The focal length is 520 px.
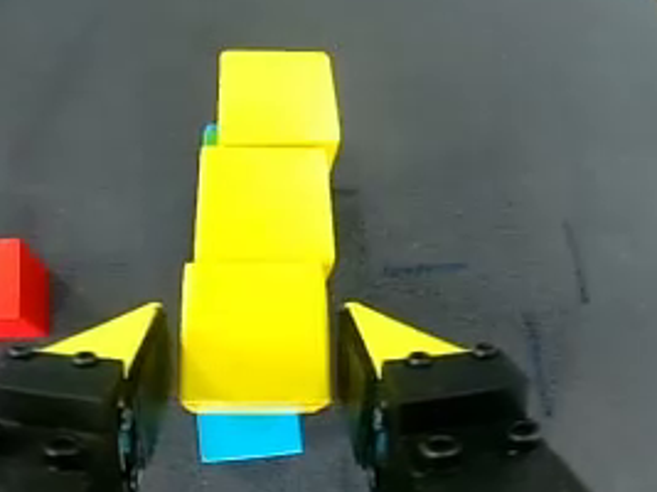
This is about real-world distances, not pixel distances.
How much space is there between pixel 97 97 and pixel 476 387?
0.214 meters

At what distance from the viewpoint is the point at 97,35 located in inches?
9.27

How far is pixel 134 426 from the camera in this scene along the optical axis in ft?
0.268

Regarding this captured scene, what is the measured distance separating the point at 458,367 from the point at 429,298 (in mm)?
121

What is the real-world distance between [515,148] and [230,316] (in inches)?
7.42

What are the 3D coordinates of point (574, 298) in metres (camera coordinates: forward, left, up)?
(0.213, -0.108, -0.028)

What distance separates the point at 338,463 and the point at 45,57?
0.232 metres

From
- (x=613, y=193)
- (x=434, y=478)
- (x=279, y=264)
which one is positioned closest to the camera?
(x=434, y=478)

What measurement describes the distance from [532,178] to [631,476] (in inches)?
5.87

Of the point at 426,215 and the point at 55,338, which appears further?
the point at 426,215

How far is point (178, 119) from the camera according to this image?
0.222 m

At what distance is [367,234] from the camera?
0.213 metres

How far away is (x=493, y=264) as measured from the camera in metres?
0.215

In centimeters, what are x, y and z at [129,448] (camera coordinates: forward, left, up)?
(7.9, 3.2, -3.6)

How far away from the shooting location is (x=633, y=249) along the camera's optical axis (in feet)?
0.744

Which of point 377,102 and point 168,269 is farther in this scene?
point 377,102

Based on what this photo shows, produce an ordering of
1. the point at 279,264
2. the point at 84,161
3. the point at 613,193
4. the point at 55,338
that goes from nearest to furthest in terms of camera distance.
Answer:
1. the point at 279,264
2. the point at 55,338
3. the point at 84,161
4. the point at 613,193

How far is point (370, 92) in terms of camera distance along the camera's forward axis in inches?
9.58

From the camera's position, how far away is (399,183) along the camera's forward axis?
0.225 meters

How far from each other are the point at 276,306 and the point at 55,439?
49 millimetres

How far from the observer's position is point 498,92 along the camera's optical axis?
0.837ft

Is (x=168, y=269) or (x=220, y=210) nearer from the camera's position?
(x=220, y=210)

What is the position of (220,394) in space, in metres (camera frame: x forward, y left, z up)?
(0.097, 0.020, -0.030)
